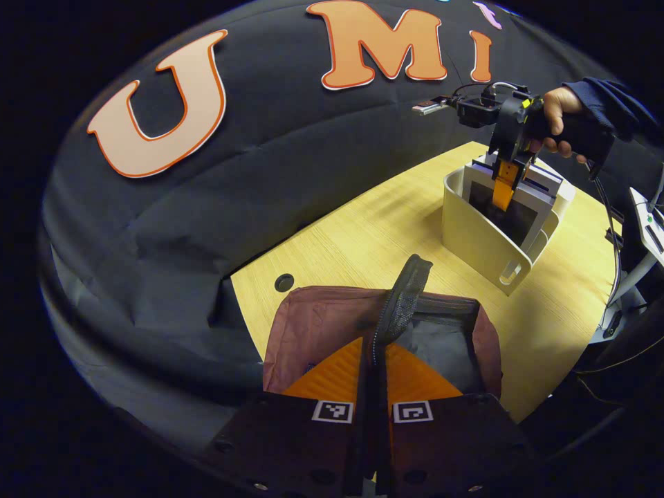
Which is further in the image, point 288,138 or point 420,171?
point 420,171

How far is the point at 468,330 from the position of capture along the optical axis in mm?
318

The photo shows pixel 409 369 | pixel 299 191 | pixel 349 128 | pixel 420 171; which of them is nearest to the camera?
pixel 409 369

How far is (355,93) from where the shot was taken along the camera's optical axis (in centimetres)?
35.2

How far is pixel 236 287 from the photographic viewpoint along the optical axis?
584 millimetres

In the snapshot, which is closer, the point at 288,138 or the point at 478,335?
the point at 478,335

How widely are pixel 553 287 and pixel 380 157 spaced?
1.973 feet

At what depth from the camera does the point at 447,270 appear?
0.436m

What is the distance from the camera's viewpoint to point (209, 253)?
517 mm

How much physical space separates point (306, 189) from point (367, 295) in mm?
327

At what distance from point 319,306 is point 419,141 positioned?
2.031 ft

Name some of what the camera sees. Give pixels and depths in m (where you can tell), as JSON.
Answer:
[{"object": "white bookshelf", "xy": [478, 242], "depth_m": 0.355}, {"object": "stand", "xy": [652, 228]}, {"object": "maroon schoolbag", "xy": [319, 324], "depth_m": 0.350}, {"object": "wooden table", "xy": [368, 235], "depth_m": 0.570}]

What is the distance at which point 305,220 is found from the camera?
0.624m

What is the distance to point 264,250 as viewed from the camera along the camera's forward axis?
63.2 centimetres

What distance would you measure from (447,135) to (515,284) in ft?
2.097

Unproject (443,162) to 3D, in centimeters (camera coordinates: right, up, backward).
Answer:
(41.1, 38.3, -70.3)

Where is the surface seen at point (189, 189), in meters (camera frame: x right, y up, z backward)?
(-0.297, 0.136, -0.368)

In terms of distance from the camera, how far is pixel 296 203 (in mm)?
547
